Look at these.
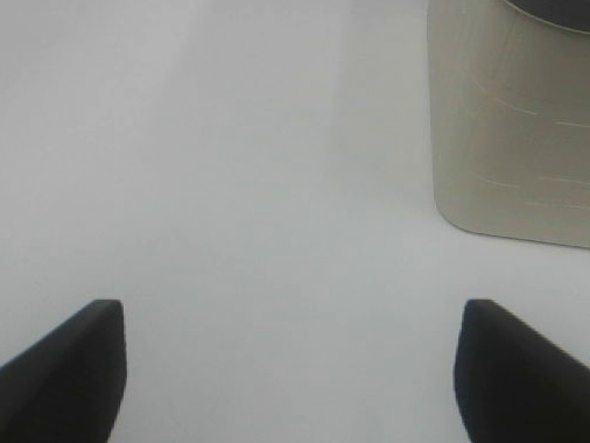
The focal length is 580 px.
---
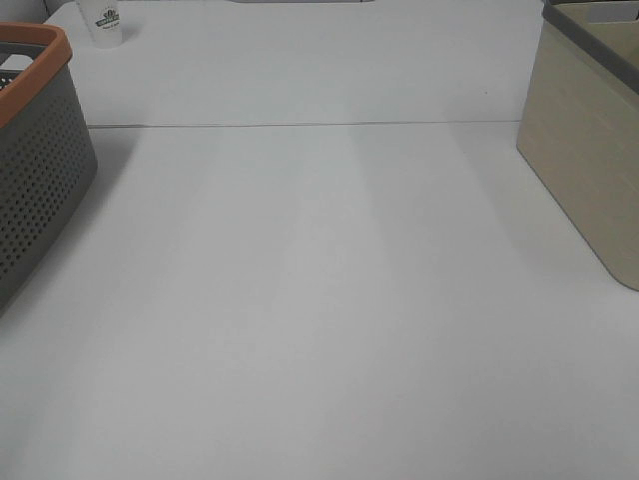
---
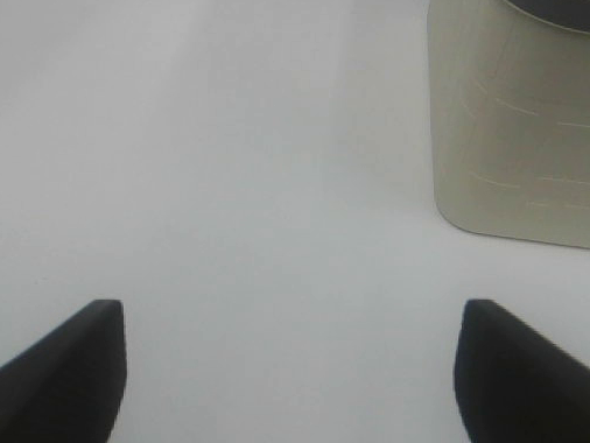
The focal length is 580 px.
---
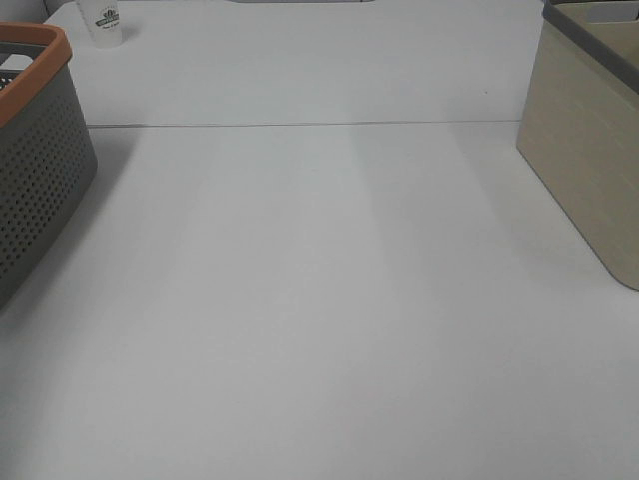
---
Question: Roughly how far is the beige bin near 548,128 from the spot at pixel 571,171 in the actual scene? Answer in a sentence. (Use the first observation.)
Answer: The distance from the beige bin near 548,128 to the spot at pixel 571,171 is 4.6 centimeters.

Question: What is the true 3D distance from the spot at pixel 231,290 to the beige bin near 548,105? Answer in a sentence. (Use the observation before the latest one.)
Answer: The 3D distance between the spot at pixel 231,290 and the beige bin near 548,105 comes to 23.6 centimeters.

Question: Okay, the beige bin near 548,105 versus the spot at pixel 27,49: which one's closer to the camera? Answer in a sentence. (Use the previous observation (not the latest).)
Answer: In the comparison between the beige bin near 548,105 and the spot at pixel 27,49, the closer to the camera is the beige bin near 548,105.

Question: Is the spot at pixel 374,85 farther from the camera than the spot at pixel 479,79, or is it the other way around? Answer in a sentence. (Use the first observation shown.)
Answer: Comparing how far the spot at pixel 374,85 and the spot at pixel 479,79 are from the camera, the farther is the spot at pixel 374,85.

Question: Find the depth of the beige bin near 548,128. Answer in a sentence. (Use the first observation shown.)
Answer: The camera sees the beige bin near 548,128 at a depth of 35.0 centimeters.

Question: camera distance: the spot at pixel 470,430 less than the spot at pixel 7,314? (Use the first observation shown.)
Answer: yes

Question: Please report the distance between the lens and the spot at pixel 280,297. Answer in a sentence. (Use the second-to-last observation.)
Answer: The camera is separated from the spot at pixel 280,297 by 41.3 centimeters.

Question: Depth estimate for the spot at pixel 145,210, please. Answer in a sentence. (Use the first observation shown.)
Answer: The spot at pixel 145,210 lies at roughly 45.3 centimeters from the camera.

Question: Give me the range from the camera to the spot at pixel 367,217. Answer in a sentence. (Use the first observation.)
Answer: The distance between the lens and the spot at pixel 367,217 is 46.1 centimeters.

